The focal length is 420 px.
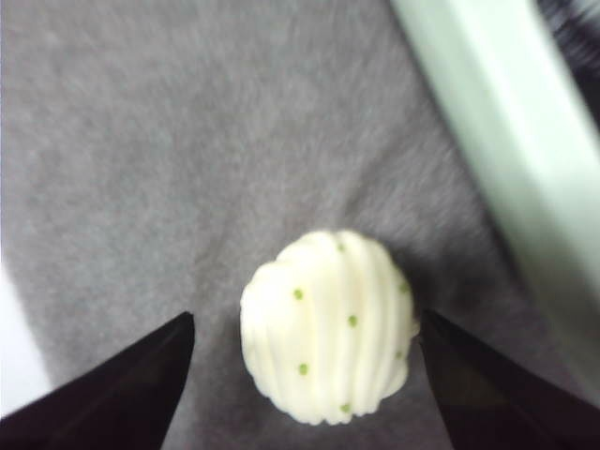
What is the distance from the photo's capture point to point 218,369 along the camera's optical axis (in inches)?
5.51

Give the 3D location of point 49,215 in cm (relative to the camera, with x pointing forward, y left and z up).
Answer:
(14.1, 8.6, 0.3)

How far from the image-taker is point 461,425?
0.097m

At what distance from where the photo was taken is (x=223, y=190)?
0.146 metres

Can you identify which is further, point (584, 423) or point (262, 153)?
point (262, 153)

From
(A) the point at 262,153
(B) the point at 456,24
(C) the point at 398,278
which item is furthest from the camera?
(A) the point at 262,153

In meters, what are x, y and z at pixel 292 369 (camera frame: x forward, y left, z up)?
(0.115, 0.004, -0.040)

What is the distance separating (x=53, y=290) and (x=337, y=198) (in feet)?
0.324

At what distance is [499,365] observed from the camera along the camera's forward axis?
0.088 metres

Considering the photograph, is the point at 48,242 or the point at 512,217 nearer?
the point at 512,217

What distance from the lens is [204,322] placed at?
141mm

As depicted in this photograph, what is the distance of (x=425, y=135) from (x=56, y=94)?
12.9cm

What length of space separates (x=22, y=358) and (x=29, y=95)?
0.288ft

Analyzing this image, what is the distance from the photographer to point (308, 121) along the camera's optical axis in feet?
0.496

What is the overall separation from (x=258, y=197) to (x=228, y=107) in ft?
0.111

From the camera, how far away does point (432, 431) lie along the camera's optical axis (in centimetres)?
14.3

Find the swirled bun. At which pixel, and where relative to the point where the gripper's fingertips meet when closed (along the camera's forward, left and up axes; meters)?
(326, 323), offset (-0.008, -0.004, 0.002)

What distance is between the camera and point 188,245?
14.3cm
